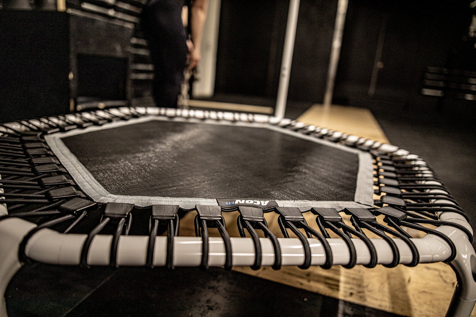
The depth at the acon fit logo label at (245, 203) is 27 inches.
Behind pixel (96, 245), at a greater camera distance, sits pixel (283, 217), by 5 inches.
The camera is separated from the elastic cord loop at (435, 234) by 24 inches.
The elastic cord loop at (435, 234) and the acon fit logo label at (245, 203) are 13 inches apart.
